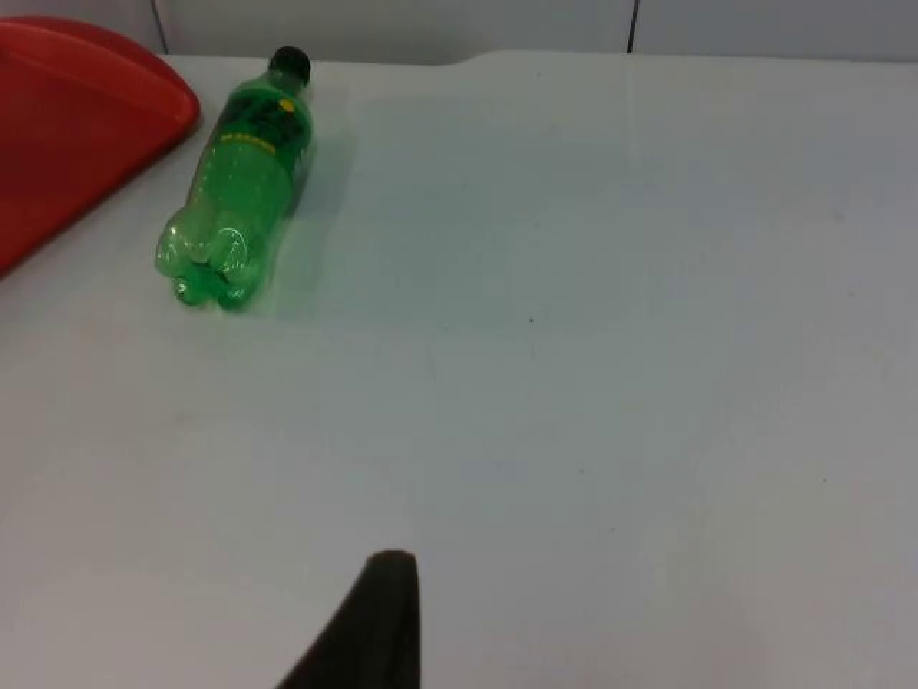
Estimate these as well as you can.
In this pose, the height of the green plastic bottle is 61 mm.
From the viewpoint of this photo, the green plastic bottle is 506 mm away.
